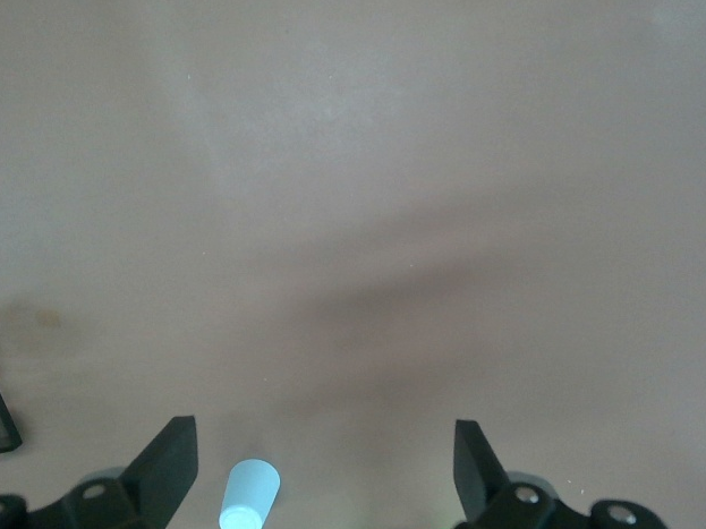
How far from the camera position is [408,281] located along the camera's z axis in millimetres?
572

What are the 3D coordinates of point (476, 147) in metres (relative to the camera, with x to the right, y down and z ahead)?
(0.150, -0.142, 0.532)

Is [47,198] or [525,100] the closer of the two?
[525,100]

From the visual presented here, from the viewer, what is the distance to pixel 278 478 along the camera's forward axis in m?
0.642

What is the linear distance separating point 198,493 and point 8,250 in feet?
1.407

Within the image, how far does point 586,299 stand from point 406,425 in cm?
30.0

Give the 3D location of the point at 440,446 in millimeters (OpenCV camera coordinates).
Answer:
(126, 264, 628)

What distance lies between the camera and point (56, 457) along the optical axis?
64.1 cm

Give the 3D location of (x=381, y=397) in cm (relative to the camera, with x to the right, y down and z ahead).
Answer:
(4.0, 18.5, 61.1)

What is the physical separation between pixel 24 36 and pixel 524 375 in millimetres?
749

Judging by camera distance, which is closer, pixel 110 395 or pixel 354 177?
pixel 354 177

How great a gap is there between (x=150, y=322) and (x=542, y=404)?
554mm

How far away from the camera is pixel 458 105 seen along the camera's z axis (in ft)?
1.709

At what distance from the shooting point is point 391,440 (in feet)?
2.056

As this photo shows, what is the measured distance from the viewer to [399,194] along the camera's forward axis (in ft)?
1.792

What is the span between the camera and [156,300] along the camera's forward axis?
0.583m

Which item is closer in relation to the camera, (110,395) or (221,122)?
(221,122)

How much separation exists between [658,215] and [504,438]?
365mm

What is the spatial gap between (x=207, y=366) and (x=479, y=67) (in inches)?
20.38

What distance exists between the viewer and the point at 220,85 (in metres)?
0.520

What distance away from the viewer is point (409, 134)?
52.9 centimetres
